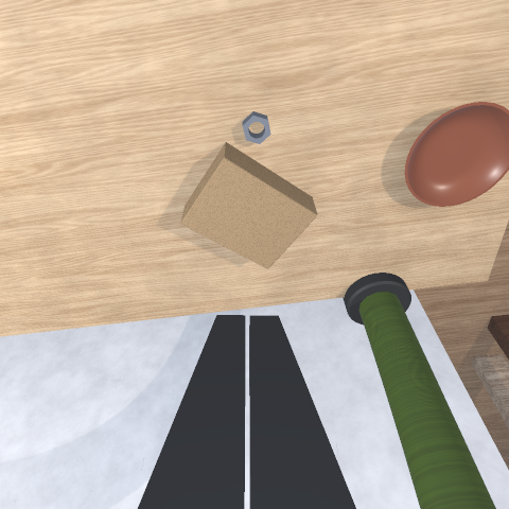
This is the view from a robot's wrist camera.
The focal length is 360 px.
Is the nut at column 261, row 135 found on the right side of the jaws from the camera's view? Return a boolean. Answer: True
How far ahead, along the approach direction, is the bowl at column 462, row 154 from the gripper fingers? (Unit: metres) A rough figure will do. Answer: Approx. 0.31 metres
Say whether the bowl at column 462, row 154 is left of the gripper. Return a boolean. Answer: False
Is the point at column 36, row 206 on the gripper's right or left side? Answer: Left
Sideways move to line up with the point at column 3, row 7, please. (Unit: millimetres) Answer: 207 millimetres to the left
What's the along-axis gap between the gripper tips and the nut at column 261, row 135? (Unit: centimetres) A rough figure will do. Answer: Approx. 30 centimetres
